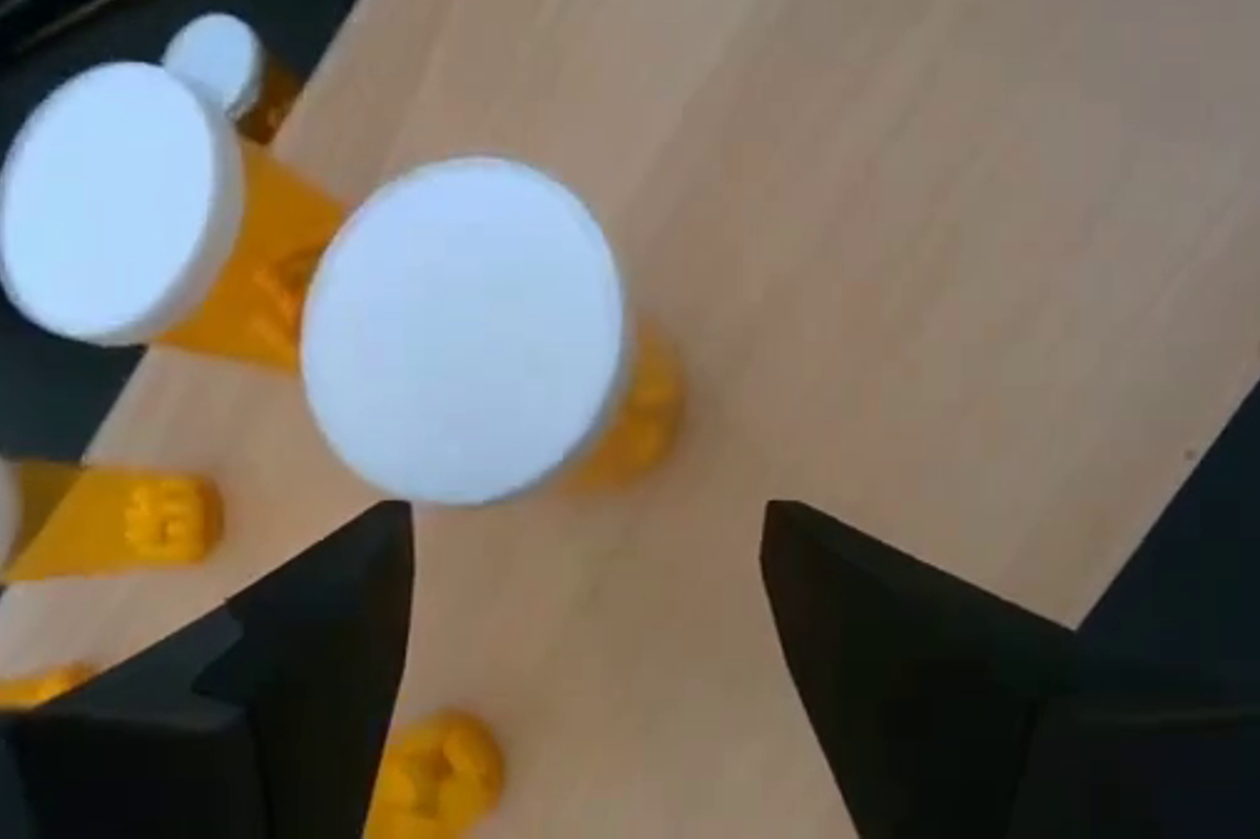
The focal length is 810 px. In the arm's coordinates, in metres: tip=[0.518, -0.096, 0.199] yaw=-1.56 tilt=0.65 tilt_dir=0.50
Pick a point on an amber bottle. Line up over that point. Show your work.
Amber bottle: at (466, 327)
Where the gripper would land: (665, 547)
Error right in the image ≈ -0.012 m
Error up in the image ≈ 0.025 m
Image right, in the arm's axes = (cos(yaw), sin(yaw)) = (cos(-1.56), sin(-1.56)) = (0.011, -1.000)
Image up, in the arm's axes = (-sin(yaw), cos(yaw)) = (1.000, 0.011)
Move = error right * image right + error up * image up = -0.012 * (0.011, -1.000) + 0.025 * (1.000, 0.011) = (0.025, 0.012) m
New position = tip + move = (0.518, -0.096) + (0.025, 0.012) = (0.543, -0.084) m
Length of the move = sqrt(0.025^2 + 0.012^2) = 0.028 m
Already lined up (within 0.02 m)? 0.028 >= 0.02, so no
